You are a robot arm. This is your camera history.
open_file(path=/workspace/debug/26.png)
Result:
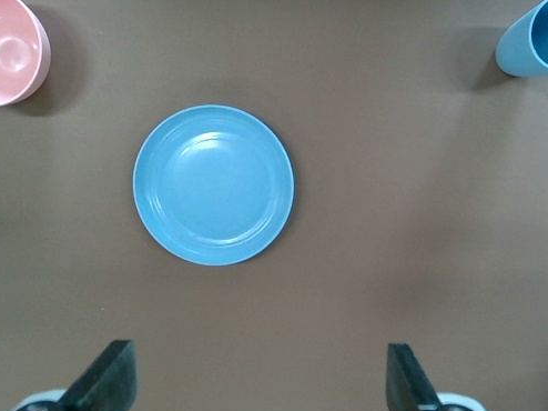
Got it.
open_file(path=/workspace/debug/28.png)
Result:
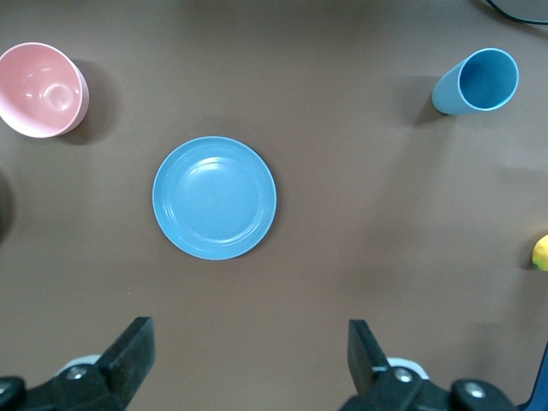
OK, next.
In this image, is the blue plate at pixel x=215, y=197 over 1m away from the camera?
No.
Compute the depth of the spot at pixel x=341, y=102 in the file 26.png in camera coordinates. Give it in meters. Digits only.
0.532
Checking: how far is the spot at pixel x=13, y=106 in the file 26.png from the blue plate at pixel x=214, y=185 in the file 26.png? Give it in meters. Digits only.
0.277
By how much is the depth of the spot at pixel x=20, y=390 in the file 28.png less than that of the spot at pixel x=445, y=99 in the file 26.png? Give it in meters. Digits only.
0.422
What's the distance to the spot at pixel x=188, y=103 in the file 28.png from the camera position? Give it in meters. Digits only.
0.536
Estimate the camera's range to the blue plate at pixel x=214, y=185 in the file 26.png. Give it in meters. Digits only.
0.553
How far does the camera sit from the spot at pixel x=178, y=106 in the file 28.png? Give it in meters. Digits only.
0.537
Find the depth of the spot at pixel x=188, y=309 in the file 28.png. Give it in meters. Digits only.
0.579
